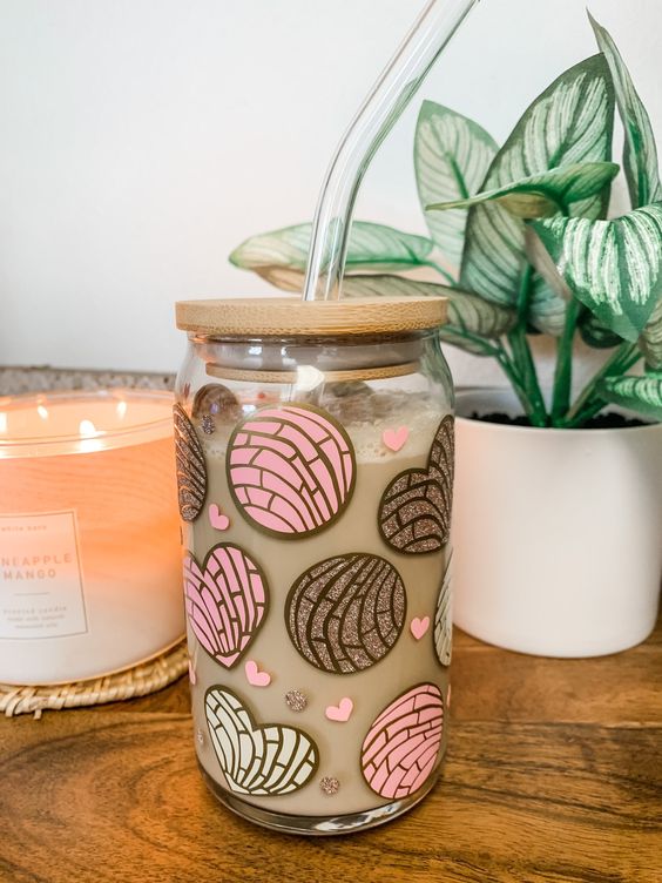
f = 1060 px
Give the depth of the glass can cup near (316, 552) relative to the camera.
279 millimeters
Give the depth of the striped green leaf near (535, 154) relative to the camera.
348 millimeters
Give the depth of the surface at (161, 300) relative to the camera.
464 millimeters
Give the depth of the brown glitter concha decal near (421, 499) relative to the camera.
289 millimeters
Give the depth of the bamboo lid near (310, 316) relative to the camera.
261 millimeters
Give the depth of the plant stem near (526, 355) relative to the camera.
388 millimeters
